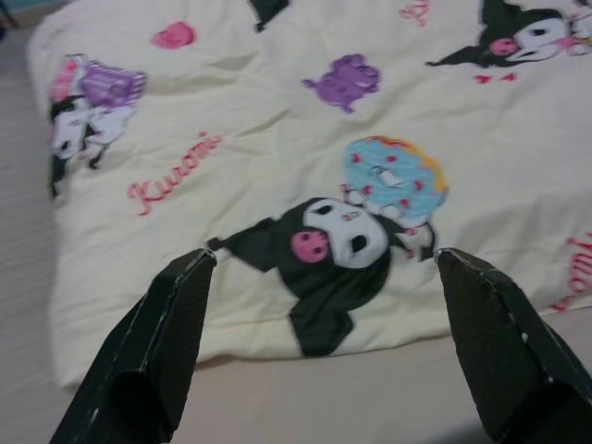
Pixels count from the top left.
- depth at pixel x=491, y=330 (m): 0.082
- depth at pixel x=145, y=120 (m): 0.515
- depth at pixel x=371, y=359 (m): 0.403
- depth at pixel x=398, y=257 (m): 0.418
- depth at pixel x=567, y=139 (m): 0.467
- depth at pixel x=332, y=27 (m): 0.605
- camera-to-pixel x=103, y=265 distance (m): 0.424
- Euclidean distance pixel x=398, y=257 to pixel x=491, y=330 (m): 0.343
